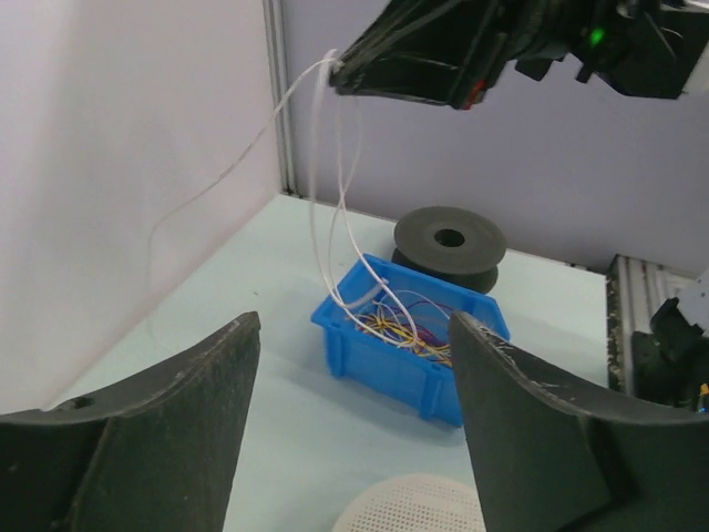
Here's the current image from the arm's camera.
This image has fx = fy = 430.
What's the horizontal offset of the white perforated plastic spool from the tool tip in this view? Answer in a sentence.
The left/right gap between the gripper fingers and the white perforated plastic spool measures 5.7 centimetres right.
does the blue rectangular plastic bin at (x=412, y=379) fall within 20 centimetres of gripper tips
no
How far does the TCP still need to travel forward to reach the level of the white perforated plastic spool? Answer in a sentence.
Depth-wise, along the approach, the white perforated plastic spool lies in front of the fingers by 1.2 centimetres.
